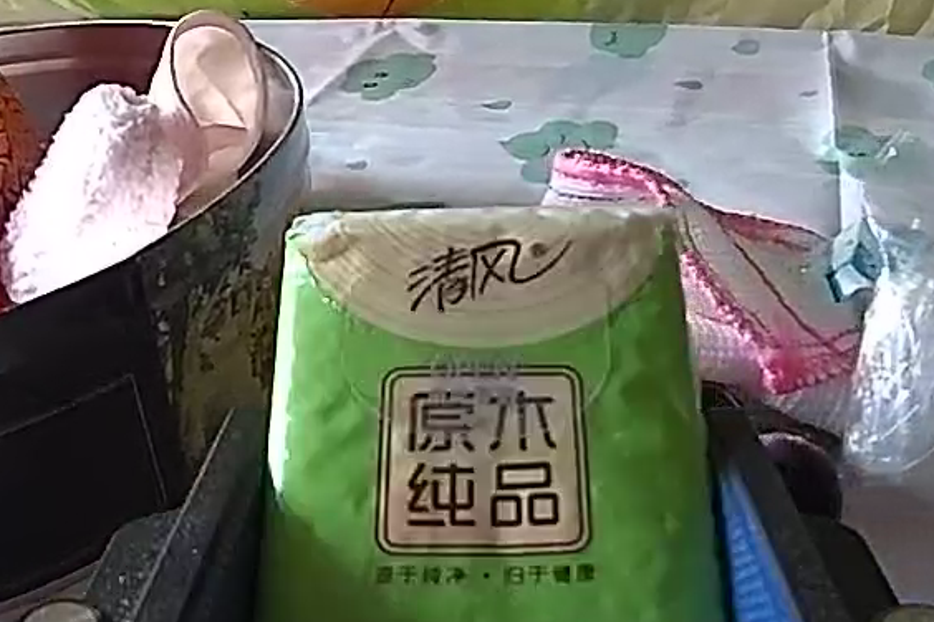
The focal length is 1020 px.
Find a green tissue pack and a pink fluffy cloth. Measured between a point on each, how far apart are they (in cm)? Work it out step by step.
Green tissue pack: at (492, 543), depth ≈ 9.9 cm
Pink fluffy cloth: at (134, 161), depth ≈ 26.4 cm
Offset across the image ≈ 10.3 cm
Depth offset = 26.4 − 9.9 = 16.5 cm
Straight-line distance = √(offset across the image² + depth offset²) = √(10.3² + 16.5²) = 19.5 cm
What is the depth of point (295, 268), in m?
0.12
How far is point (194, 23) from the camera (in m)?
0.32
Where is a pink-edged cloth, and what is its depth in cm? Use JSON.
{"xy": [769, 326], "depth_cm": 21.0}
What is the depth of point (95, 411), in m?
0.20
